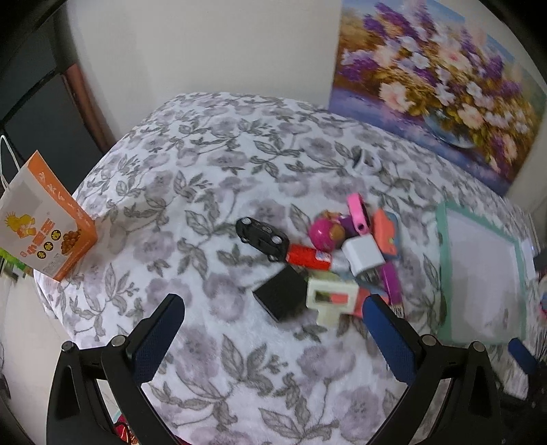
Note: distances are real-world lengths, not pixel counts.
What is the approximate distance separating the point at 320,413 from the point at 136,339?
0.705 feet

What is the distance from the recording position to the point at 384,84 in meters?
0.327

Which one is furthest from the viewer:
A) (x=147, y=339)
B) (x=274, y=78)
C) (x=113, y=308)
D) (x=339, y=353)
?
(x=274, y=78)

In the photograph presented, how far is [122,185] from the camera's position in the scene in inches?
13.14

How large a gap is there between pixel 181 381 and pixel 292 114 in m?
0.535

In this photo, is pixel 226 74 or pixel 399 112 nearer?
pixel 399 112

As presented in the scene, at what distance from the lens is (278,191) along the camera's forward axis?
0.306 metres

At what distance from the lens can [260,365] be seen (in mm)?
198

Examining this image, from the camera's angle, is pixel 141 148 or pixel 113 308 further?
pixel 141 148

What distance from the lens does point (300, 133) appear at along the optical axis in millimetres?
387

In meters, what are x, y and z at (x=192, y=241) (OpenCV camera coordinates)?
(-0.109, 0.008, 0.272)

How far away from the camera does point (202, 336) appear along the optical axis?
213 mm

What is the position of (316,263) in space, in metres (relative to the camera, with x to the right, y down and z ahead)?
(0.050, 0.032, 0.237)

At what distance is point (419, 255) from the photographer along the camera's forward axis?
0.839 feet

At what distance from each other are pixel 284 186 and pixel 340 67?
332 mm

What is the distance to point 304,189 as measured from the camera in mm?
303

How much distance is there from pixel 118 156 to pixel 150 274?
13.89 inches

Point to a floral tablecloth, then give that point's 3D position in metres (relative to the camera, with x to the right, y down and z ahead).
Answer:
(212,178), at (-0.099, -0.093, 0.326)
